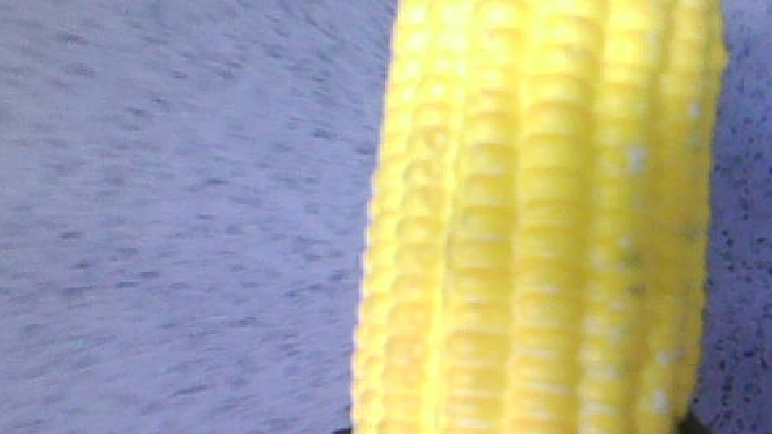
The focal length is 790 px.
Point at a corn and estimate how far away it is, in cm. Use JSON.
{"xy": [531, 313], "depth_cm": 8.7}
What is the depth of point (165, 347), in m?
0.216
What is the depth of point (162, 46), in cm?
23.8
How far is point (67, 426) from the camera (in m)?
0.213
